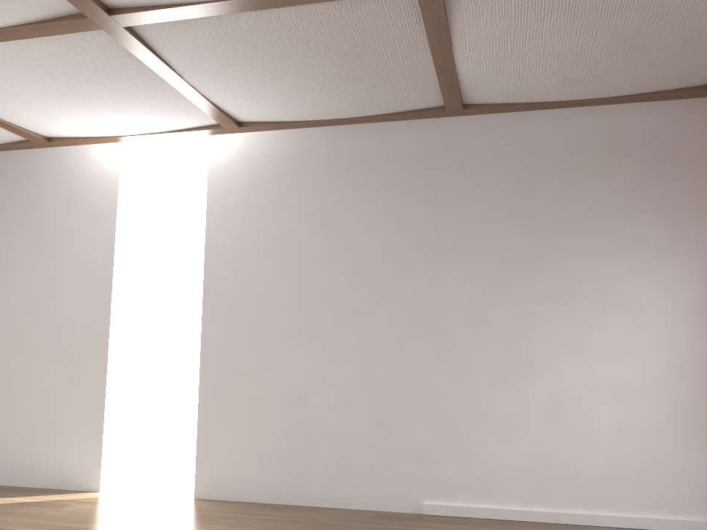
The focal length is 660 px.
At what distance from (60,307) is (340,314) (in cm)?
210

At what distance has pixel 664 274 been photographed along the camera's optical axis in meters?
3.82

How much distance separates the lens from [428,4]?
2.69 m

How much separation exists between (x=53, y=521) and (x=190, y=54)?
2650 millimetres

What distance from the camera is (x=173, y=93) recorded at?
11.8 feet

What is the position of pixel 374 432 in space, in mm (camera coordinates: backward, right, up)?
(-4074, 128, -1040)

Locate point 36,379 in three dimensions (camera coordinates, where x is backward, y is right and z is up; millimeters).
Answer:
(-4674, -2274, -819)

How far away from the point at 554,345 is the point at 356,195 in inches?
61.2

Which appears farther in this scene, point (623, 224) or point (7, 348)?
point (7, 348)

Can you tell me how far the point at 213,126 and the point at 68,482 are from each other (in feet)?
8.66

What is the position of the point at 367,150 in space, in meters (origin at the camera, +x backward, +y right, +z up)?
(-4.34, 0.09, 0.76)

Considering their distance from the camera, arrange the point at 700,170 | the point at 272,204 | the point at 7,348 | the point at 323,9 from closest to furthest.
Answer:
1. the point at 323,9
2. the point at 700,170
3. the point at 272,204
4. the point at 7,348

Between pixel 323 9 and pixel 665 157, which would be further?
pixel 665 157

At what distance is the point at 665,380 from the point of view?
3.74 metres

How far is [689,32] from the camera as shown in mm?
2860

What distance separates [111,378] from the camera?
181 inches

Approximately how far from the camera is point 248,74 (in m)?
3.29

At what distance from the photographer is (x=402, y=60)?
3173mm

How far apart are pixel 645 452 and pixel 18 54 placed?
12.8 feet

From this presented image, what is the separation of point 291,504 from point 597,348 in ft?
6.91

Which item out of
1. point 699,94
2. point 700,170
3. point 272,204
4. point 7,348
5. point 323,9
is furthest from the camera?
point 7,348

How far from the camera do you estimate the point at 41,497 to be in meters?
4.26

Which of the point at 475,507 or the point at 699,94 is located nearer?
the point at 699,94
